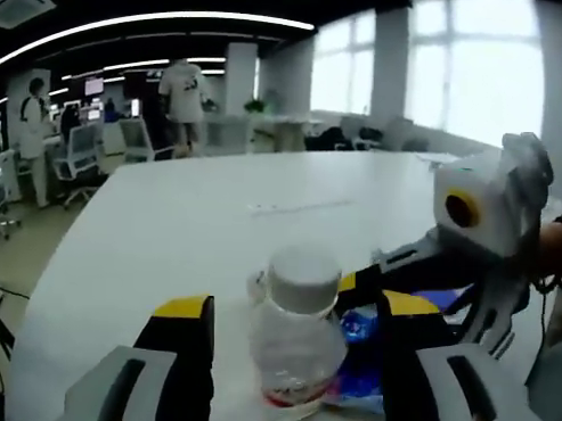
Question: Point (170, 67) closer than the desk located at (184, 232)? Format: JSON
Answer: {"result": false}

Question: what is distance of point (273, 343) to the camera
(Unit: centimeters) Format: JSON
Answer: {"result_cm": 11.0}

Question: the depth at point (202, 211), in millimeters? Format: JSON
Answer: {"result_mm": 539}

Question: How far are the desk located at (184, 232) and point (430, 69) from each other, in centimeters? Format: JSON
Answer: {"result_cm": 296.3}

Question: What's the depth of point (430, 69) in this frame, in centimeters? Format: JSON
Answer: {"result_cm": 203.5}

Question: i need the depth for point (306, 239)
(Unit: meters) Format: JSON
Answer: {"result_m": 0.453}

